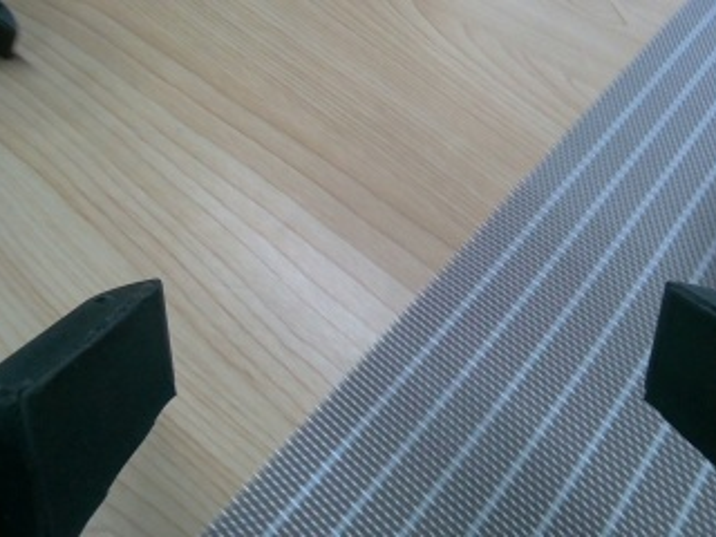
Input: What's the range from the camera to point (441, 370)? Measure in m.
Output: 0.142 m.
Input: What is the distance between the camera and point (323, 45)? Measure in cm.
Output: 21.5 cm.
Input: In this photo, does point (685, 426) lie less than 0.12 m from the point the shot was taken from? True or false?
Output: True.
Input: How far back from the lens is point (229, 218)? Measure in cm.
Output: 17.0 cm.
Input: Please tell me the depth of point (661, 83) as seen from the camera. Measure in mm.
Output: 200 mm.
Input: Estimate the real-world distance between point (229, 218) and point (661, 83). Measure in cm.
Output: 18.4 cm.
